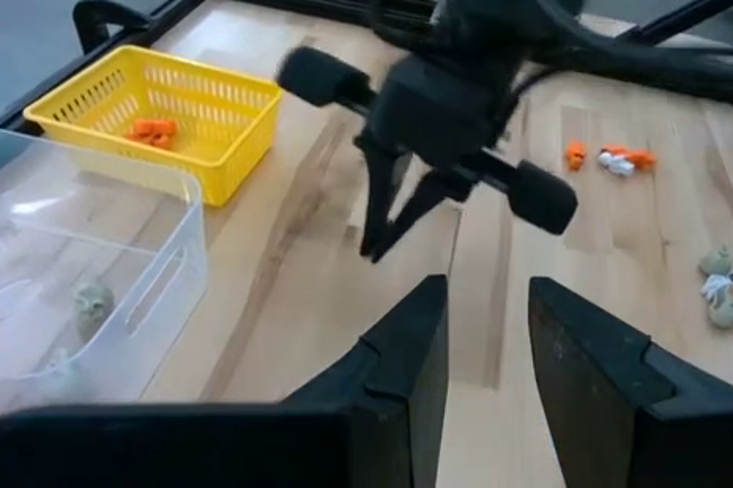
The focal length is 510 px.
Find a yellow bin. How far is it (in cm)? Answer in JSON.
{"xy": [144, 84], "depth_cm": 45.0}
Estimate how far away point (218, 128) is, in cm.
45.5
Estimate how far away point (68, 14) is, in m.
2.201
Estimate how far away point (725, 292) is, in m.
0.388
